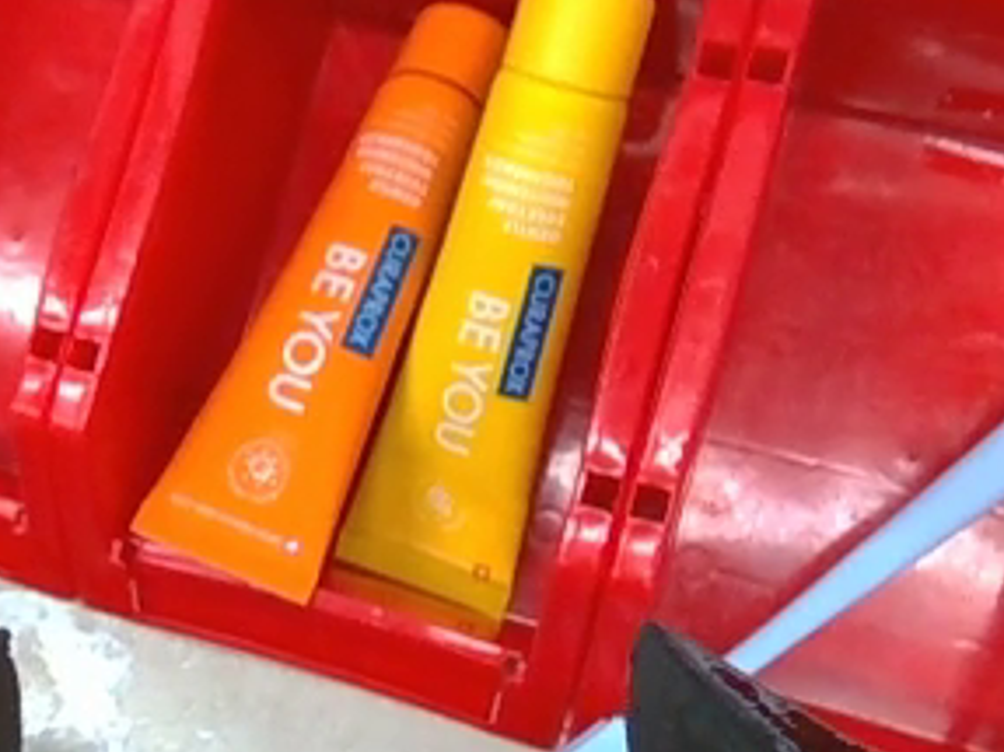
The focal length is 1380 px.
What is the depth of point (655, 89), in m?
0.318
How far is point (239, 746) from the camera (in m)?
0.358
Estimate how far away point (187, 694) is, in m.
0.362
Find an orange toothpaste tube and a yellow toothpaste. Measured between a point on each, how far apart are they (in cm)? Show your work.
Orange toothpaste tube: at (253, 487), depth ≈ 31.6 cm
Yellow toothpaste: at (439, 508), depth ≈ 33.5 cm
Difference across the image ≈ 4.4 cm
Depth difference = 33.5 - 31.6 = 1.9 cm
Straight-line distance = √(difference across the image² + depth difference²) = √(4.4² + 1.9²) = 4.8 cm
